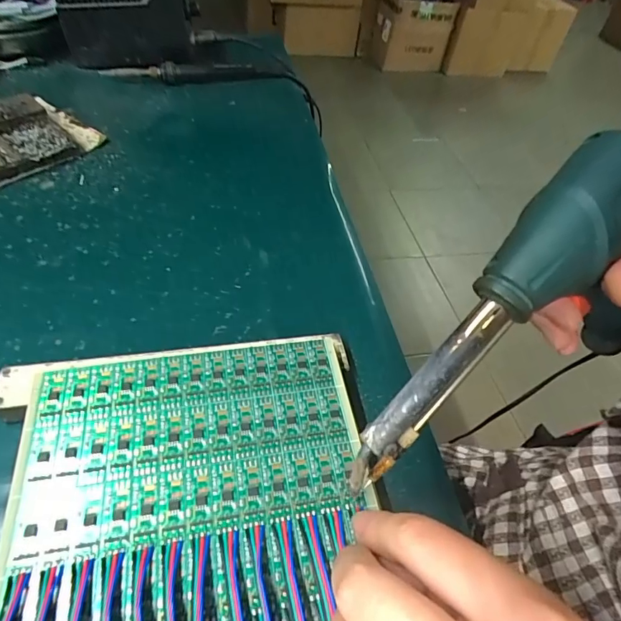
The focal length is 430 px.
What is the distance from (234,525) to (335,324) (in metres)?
0.16

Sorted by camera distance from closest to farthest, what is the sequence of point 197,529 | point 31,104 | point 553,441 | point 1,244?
1. point 197,529
2. point 1,244
3. point 31,104
4. point 553,441

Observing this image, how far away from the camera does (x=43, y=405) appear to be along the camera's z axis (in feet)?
0.73

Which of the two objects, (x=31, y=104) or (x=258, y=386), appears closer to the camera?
(x=258, y=386)

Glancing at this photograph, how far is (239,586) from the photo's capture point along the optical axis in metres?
0.18

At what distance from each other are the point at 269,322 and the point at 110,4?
1.455 feet

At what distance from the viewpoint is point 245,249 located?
0.35 metres

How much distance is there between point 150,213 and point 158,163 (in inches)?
3.11

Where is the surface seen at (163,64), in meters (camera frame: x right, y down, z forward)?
(-0.176, -0.295, 0.518)

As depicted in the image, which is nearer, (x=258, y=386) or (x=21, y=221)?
(x=258, y=386)

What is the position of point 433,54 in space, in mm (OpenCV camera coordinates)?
(620, -1288, 2171)

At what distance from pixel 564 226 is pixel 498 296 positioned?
3.8 cm

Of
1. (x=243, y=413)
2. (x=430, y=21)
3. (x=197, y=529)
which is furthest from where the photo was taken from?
(x=430, y=21)

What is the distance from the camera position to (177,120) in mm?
483

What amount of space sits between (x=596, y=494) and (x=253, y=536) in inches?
7.62

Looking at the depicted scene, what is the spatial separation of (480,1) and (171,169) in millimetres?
2137

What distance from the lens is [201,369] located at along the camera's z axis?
0.24 meters

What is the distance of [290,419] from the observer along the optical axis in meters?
0.23

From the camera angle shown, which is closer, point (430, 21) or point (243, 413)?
point (243, 413)

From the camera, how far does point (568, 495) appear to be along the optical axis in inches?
10.31

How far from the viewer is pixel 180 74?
0.53 meters

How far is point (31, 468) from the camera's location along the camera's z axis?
203 mm

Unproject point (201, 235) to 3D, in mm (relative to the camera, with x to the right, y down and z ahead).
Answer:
(-92, -63, 364)
